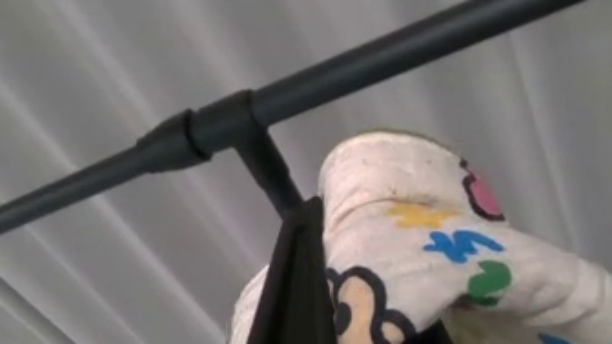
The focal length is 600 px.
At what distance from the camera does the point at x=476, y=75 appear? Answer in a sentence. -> It's 100.7 centimeters away.
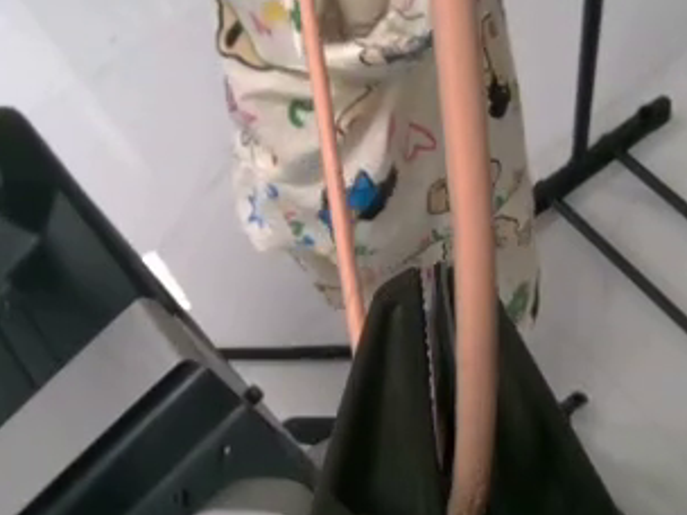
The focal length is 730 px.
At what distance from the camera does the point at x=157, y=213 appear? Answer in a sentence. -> It's 143.6 centimeters away.
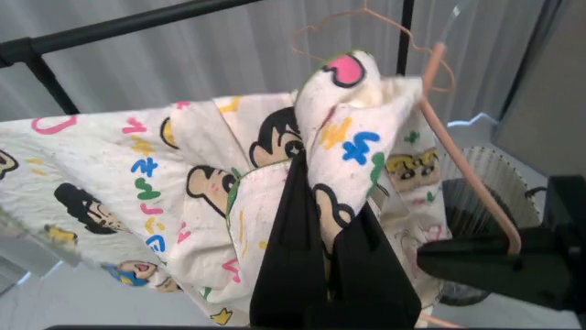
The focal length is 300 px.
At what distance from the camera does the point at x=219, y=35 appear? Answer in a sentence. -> It's 109.7 centimeters away.
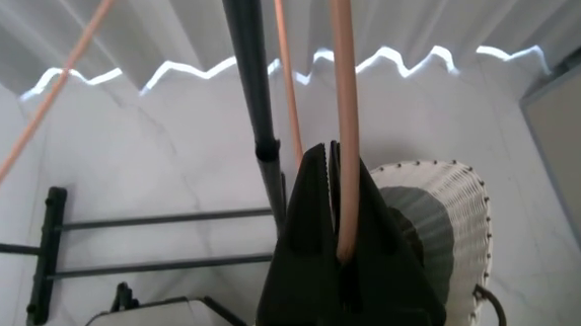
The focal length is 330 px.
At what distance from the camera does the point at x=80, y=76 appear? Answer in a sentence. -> It's 117.8 centimeters away.
